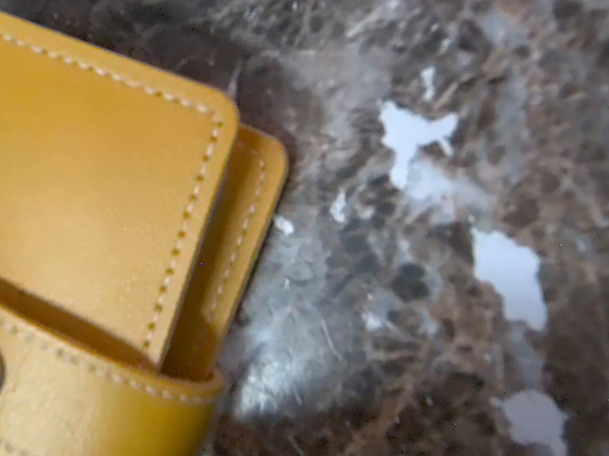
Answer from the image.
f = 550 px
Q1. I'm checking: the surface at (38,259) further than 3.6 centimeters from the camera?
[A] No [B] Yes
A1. B

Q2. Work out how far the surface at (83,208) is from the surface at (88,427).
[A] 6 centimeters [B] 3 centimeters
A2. B

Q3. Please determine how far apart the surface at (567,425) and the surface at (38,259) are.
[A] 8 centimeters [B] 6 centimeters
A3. A

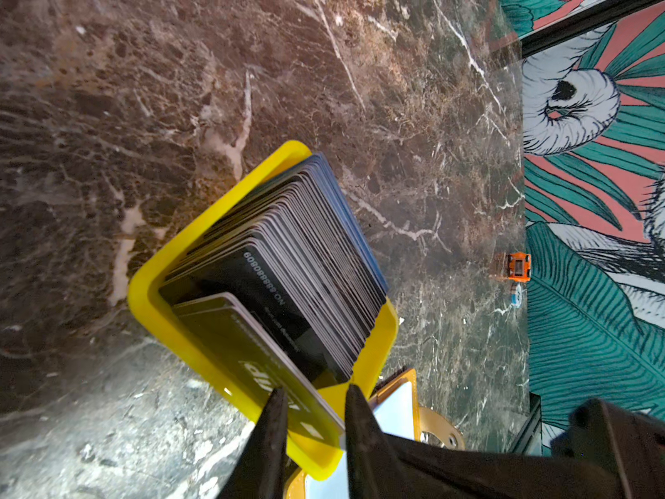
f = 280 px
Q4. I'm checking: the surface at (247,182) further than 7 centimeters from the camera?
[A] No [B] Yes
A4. B

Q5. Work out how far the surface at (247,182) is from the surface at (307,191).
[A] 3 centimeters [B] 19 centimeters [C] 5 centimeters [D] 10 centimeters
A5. A

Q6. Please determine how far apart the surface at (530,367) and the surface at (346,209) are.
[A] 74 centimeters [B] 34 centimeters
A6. A

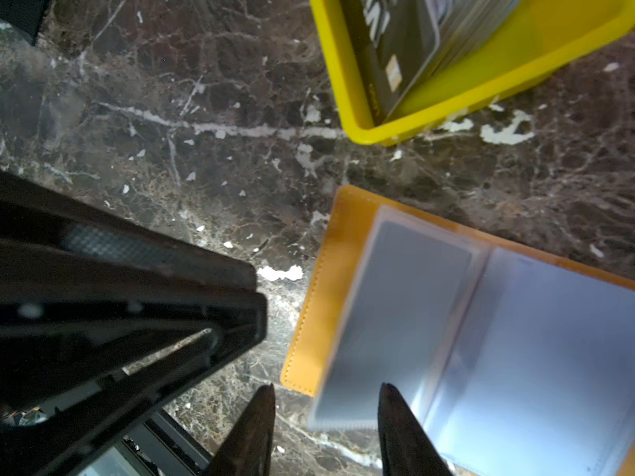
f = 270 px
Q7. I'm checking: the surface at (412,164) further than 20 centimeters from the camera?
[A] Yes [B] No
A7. B

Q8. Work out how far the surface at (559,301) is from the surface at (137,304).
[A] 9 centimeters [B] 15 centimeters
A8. B

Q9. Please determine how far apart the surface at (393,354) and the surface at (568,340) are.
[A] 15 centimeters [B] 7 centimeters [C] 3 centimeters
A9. B

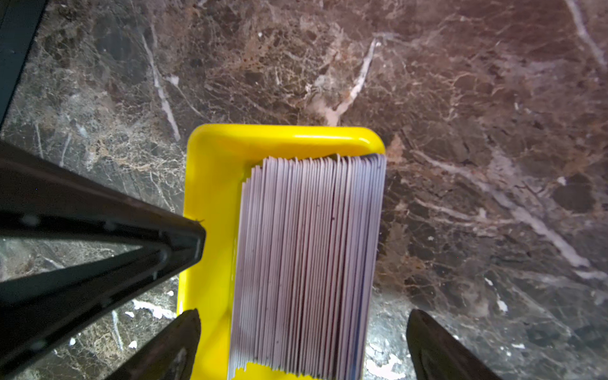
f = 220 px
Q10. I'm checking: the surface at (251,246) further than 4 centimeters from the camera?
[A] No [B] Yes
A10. B

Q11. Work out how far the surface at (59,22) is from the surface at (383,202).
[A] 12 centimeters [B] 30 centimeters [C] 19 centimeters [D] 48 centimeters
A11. B

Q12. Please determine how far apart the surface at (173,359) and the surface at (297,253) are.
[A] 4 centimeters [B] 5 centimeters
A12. B

